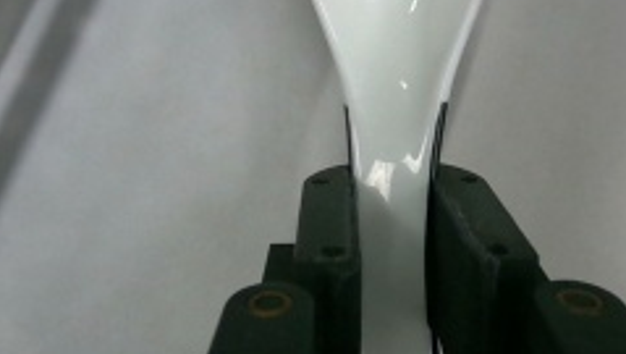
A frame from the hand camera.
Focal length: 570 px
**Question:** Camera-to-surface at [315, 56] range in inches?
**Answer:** 5

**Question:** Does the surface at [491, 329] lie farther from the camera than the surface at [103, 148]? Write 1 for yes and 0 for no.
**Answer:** 0

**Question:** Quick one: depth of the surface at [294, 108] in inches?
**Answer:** 5

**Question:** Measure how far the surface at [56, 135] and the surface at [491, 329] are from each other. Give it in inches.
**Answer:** 4

